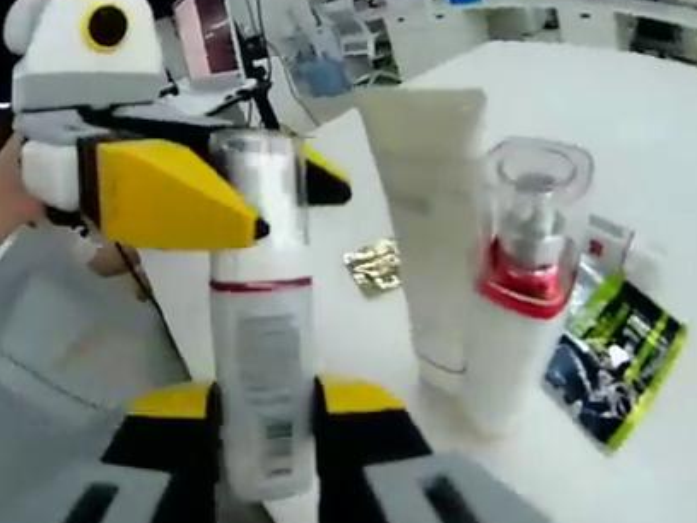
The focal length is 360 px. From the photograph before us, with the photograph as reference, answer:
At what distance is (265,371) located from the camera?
0.094 metres

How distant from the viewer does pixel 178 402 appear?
0.283ft

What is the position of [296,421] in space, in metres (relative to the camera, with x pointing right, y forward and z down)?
(-0.014, 0.101, 0.049)

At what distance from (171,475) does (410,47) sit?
3.050 meters

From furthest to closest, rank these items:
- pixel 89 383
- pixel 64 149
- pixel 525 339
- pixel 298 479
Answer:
pixel 89 383 > pixel 525 339 > pixel 298 479 > pixel 64 149

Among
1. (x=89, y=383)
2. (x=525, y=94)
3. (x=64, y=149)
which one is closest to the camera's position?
(x=64, y=149)

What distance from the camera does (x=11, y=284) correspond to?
19.0 centimetres

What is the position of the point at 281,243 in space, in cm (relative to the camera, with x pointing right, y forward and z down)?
(-1.7, 9.1, -0.5)

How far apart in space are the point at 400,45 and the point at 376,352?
295.5cm

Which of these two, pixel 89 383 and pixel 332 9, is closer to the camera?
pixel 89 383

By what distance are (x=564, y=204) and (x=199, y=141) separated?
0.134 m

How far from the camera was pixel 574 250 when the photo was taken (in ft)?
0.366

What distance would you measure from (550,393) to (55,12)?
1.133 ft

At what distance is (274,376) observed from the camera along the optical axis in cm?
9.5

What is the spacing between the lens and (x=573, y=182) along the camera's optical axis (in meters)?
0.091

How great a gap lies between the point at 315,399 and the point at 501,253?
0.260 ft

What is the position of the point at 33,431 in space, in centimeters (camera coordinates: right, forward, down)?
(-17.2, 13.2, 11.0)

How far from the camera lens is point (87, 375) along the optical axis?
222 mm

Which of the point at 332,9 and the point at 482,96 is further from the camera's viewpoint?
the point at 332,9

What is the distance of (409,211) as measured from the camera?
0.149 m

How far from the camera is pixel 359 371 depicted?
254 mm

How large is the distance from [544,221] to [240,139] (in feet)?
0.307
